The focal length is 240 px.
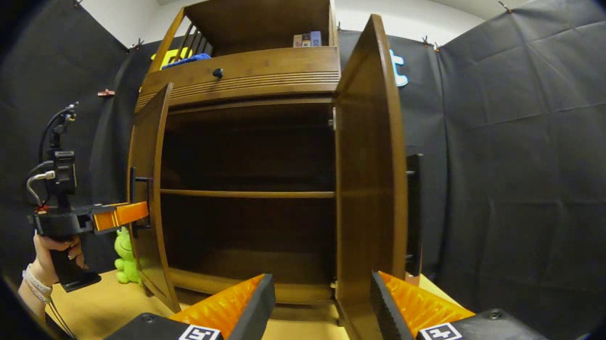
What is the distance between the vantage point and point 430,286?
0.581 meters

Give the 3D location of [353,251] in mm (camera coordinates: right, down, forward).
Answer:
(73, 136, 315)

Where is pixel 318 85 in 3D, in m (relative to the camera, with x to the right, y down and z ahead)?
(0.031, -0.206, 0.472)

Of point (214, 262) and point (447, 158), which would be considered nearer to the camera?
point (214, 262)

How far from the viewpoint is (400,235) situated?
0.548 ft

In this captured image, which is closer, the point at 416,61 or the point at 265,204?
the point at 265,204

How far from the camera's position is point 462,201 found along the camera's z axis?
89.9cm

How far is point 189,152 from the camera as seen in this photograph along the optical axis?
31.00 inches

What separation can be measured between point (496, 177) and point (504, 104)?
0.365 meters

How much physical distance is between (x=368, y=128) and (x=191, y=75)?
507 mm

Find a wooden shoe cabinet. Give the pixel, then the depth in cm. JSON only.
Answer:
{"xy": [251, 78], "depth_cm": 49.3}

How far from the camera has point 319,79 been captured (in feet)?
1.555

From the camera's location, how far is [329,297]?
533 millimetres

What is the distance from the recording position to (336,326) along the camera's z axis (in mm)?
459

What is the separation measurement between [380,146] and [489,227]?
0.928 m

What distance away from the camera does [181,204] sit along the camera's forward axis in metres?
0.763

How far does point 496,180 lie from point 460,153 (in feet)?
0.860
